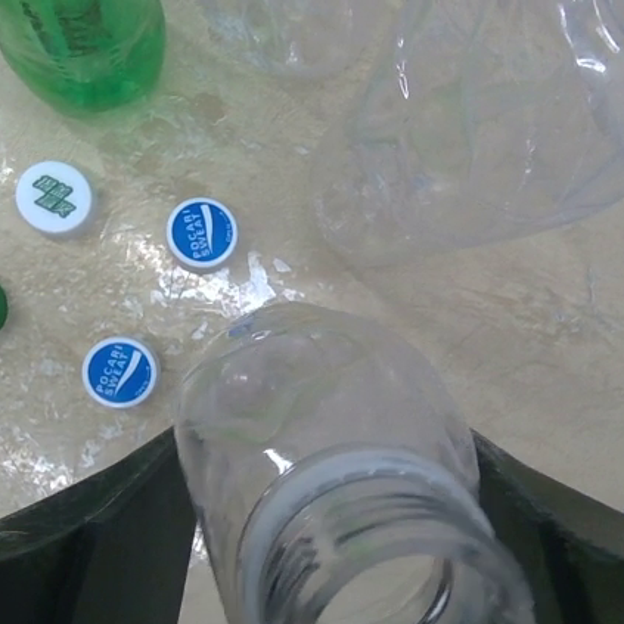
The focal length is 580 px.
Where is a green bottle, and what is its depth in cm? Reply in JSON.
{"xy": [87, 55], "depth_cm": 18.1}
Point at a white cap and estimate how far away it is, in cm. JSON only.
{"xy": [55, 192], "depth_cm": 22.8}
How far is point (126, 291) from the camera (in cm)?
24.6
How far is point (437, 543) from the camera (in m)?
0.084
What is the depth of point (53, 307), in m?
0.240
